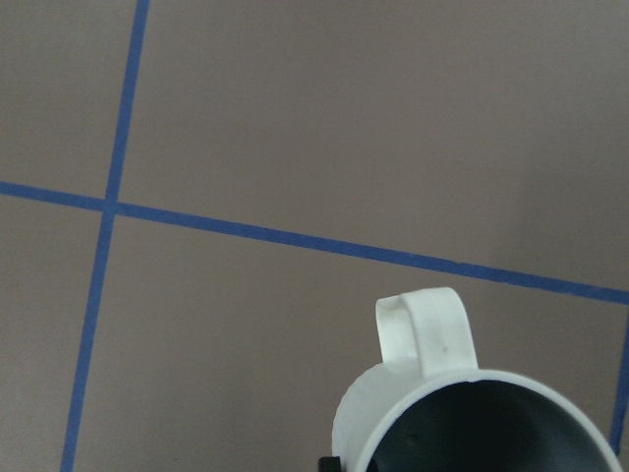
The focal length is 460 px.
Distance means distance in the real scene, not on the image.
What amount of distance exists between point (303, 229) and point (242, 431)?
0.16 metres

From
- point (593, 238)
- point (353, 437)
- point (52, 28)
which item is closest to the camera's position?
point (353, 437)

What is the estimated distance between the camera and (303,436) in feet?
1.13

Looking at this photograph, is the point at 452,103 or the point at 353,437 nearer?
the point at 353,437

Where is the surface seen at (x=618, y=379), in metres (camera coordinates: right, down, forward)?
(0.222, 0.103, 0.333)

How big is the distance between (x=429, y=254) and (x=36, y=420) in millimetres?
330

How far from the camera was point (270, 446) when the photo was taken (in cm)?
34.6

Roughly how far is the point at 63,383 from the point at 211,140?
222mm

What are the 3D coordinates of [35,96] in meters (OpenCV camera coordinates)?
(-0.220, -0.112, 0.358)

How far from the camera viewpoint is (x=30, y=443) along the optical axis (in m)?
0.35

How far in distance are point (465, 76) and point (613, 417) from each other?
27.4 centimetres

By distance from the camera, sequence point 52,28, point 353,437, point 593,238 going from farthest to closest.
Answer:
point 52,28 > point 593,238 > point 353,437

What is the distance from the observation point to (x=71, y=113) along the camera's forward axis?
1.170 ft

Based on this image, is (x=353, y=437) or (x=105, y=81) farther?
(x=105, y=81)

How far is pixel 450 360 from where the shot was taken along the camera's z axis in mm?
156

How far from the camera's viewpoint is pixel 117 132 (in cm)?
35.5

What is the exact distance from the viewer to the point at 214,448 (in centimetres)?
34.8

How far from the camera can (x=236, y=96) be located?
13.79 inches

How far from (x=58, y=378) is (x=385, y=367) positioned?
0.29m

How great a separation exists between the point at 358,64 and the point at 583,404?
0.992ft

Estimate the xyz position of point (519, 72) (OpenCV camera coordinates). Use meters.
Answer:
(0.152, -0.124, 0.340)

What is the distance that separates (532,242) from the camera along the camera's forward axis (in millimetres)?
338
